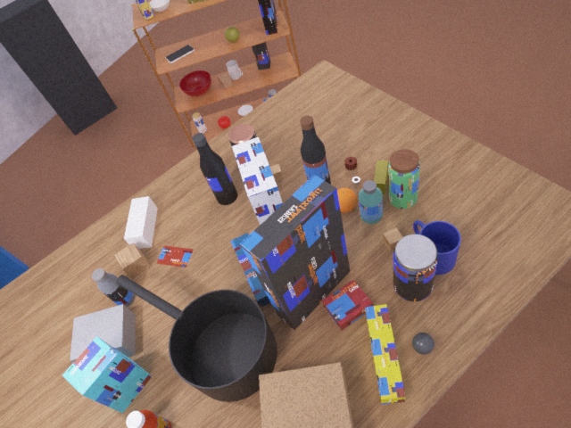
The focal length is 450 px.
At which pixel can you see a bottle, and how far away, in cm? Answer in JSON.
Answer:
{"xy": [215, 171], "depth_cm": 110.6}

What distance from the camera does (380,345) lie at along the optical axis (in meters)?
0.877

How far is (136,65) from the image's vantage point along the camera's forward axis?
135.64 inches

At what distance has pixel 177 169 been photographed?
1.330m

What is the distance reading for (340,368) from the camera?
32.06 inches

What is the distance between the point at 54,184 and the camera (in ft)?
9.302

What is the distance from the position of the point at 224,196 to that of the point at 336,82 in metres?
0.548

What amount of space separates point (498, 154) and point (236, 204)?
69.0 cm

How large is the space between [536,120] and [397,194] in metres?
1.770

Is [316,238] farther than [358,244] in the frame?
No

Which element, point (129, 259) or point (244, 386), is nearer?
point (244, 386)

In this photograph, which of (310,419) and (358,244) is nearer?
(310,419)

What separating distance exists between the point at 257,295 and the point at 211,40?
1.869m

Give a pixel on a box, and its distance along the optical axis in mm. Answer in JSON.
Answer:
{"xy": [107, 328], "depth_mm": 993}

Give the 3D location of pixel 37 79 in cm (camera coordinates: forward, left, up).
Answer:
(272.8, 151.5, 82.2)

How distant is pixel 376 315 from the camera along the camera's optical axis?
914 millimetres

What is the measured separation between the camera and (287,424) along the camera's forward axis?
0.777 meters

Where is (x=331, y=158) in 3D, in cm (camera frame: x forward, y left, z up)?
(123.9, -12.8, 15.5)

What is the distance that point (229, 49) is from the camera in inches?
92.88
